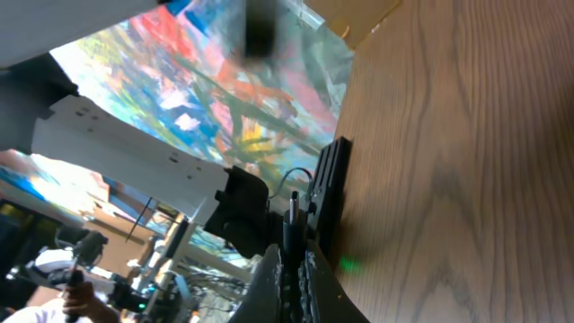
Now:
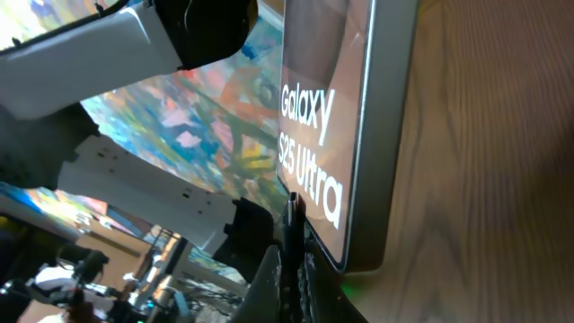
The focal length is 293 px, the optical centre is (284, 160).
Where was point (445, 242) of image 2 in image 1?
[456, 207]
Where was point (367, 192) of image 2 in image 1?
moved
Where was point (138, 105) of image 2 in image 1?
[135, 87]
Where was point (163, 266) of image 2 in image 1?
[164, 251]
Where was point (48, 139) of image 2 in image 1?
[16, 95]
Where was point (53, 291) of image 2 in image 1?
[52, 272]
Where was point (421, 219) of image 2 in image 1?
[429, 184]
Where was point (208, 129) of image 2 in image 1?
[207, 110]
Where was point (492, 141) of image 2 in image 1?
[510, 96]
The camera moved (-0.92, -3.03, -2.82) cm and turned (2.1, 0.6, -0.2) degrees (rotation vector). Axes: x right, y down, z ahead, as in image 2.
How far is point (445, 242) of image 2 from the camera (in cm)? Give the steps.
Same point in image 1: (456, 207)
Lens distortion: small
Corrected for the turn = (456, 207) rotated by (-2.1, -0.6, 0.2) degrees = (453, 218)
Disparity in y = 218 - 242 = -24 px
Pixels from centre = 218 - 160 = 58 px
Depth = (focal length * move down - pixels from centre * move ahead) / disparity = (293 * (-3.03) - 58 * (-2.82)) / (-24) = (-887.79 - (-163.56)) / (-24) = -724.23 / (-24) = 30.2 cm
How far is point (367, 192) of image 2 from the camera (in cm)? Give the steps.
Same point in image 1: it moved, so can't triangulate
Depth by eye ~ 5.5 cm
